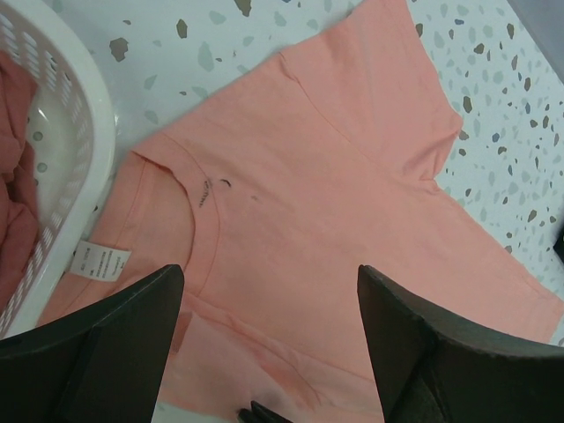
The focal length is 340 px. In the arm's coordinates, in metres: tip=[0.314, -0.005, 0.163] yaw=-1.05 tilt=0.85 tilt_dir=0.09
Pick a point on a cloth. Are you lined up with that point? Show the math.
Cloth: at (18, 203)
Where the gripper would land, going straight down: (196, 228)
Offset right in the picture ≈ -0.114 m
Offset up in the picture ≈ 0.025 m
Picture right, in the arm's axes = (cos(yaw), sin(yaw)) = (cos(-1.05), sin(-1.05)) = (0.498, -0.867)
Picture up, in the arm's axes = (-sin(yaw), cos(yaw)) = (0.867, 0.498)
Move = offset right · picture right + offset up · picture up = -0.114 · (0.498, -0.867) + 0.025 · (0.867, 0.498) = (-0.035, 0.111) m
New position = tip + move = (0.314, -0.005) + (-0.035, 0.111) = (0.279, 0.106) m
Distance to move = √((-0.035)² + 0.111²) = 0.116 m
Lined up (within 0.02 m)? 0.116 ≥ 0.02, so no
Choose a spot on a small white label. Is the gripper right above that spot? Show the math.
Small white label: at (97, 262)
Where the gripper would land, going straight down: (196, 228)
Offset right in the picture ≈ -0.072 m
Offset up in the picture ≈ -0.020 m
Picture right, in the arm's axes = (cos(yaw), sin(yaw)) = (cos(-1.05), sin(-1.05)) = (0.498, -0.867)
Picture up, in the arm's axes = (-sin(yaw), cos(yaw)) = (0.867, 0.498)
Move = offset right · picture right + offset up · picture up = -0.072 · (0.498, -0.867) + (-0.020) · (0.867, 0.498) = (-0.053, 0.052) m
New position = tip + move = (0.314, -0.005) + (-0.053, 0.052) = (0.261, 0.047) m
Distance to move = √((-0.053)² + 0.052²) = 0.074 m
Lined up (within 0.02 m)? 0.074 ≥ 0.02, so no
